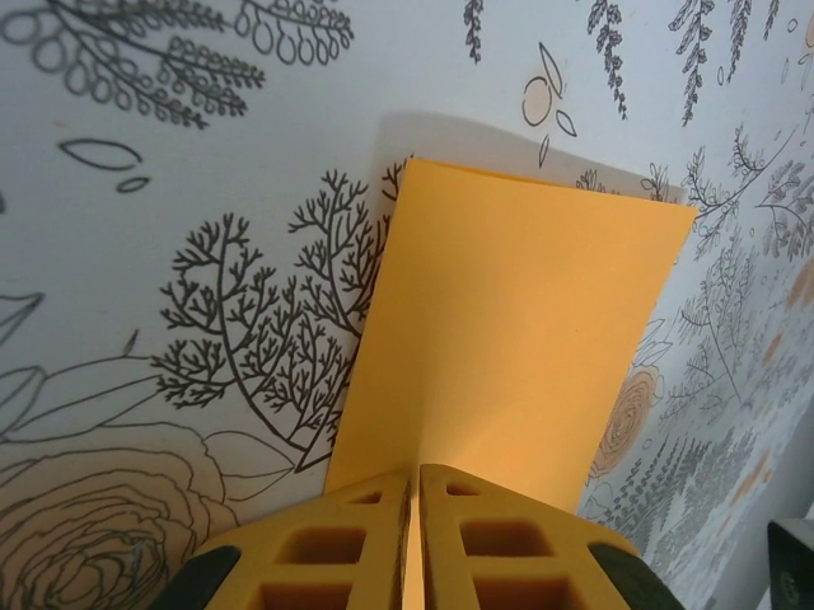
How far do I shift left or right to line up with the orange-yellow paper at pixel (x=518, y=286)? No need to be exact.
Right: 2 cm

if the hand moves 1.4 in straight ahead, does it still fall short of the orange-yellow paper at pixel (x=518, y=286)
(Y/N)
N

